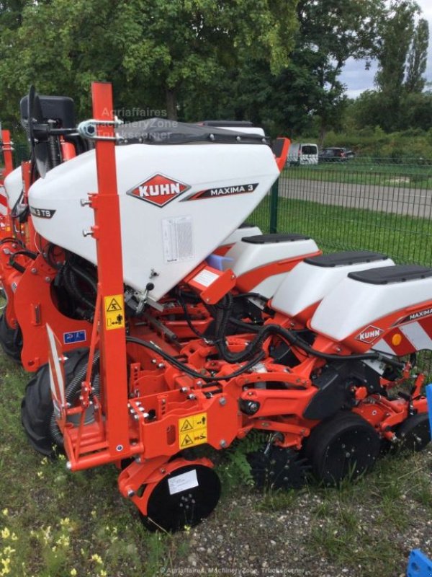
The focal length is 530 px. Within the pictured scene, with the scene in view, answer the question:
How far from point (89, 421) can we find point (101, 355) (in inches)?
21.5

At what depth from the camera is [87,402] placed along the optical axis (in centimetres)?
234

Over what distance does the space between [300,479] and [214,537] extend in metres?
0.58

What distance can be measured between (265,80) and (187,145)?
80.8 ft

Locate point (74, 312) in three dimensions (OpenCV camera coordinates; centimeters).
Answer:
(-104, 18, 387)

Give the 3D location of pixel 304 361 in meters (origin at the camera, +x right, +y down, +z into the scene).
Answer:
(0.50, 0.41, 2.94)

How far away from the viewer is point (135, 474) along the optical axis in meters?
2.44

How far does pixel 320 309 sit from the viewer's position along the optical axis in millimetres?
2951

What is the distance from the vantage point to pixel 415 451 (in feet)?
10.5

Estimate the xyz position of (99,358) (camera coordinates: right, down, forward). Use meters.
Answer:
(-0.62, 0.37, 2.77)

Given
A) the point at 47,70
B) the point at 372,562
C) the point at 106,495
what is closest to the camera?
the point at 372,562

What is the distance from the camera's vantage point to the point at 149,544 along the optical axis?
252cm

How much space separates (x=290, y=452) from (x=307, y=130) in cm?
2646

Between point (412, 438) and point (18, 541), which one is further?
point (412, 438)

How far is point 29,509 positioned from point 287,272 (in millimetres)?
2164

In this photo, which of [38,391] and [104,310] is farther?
[38,391]

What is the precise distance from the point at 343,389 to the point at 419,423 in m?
0.63

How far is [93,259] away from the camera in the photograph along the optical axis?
2.72m

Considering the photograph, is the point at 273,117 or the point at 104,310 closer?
the point at 104,310

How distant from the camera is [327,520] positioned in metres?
2.71

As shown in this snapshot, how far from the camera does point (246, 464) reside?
279 centimetres

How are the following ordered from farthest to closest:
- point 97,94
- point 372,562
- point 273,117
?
1. point 273,117
2. point 372,562
3. point 97,94

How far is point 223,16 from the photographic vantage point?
1148cm
